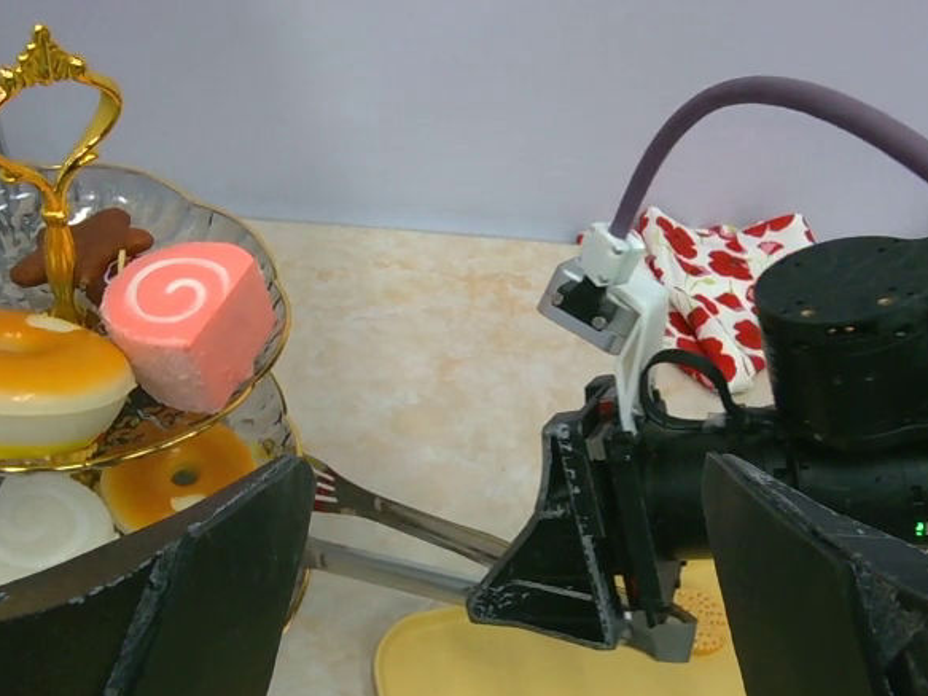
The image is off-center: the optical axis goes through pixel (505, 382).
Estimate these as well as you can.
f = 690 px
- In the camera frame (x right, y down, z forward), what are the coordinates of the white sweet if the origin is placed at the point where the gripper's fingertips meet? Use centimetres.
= [-19.1, 4.1, 12.6]
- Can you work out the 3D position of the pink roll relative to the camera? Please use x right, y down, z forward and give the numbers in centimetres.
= [-10.6, -2.0, 23.0]
